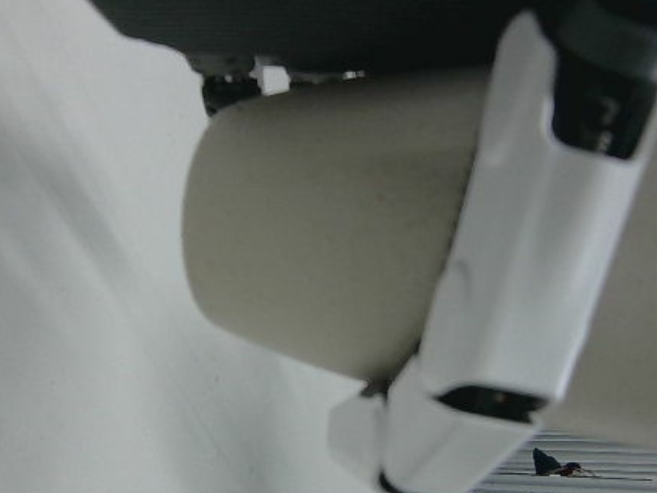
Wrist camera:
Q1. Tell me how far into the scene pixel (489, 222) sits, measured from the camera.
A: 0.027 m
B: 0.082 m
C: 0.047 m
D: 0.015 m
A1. B

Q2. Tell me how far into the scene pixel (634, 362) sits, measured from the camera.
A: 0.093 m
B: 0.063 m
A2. A

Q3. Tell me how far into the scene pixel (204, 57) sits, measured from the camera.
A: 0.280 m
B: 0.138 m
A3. B

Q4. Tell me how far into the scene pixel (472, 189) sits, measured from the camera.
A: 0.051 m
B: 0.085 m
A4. B

